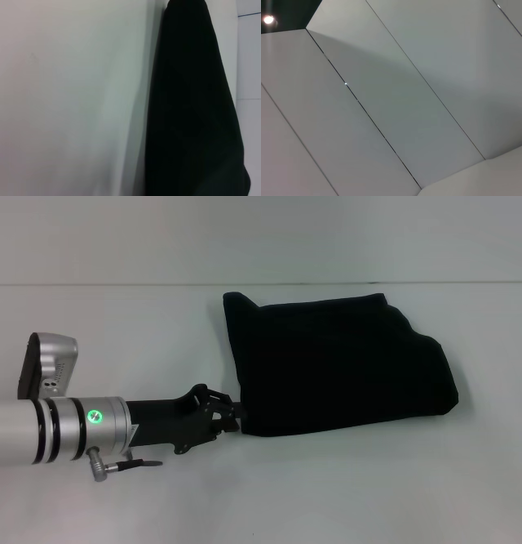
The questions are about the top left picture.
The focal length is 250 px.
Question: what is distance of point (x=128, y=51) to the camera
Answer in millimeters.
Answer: Approximately 211 mm.

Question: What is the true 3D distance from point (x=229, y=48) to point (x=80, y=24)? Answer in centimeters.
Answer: I get 71.3 cm.

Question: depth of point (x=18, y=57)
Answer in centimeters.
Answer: Point (x=18, y=57) sits about 11.8 cm away.

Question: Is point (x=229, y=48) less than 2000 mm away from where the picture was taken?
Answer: yes

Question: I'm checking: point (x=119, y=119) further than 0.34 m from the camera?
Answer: no

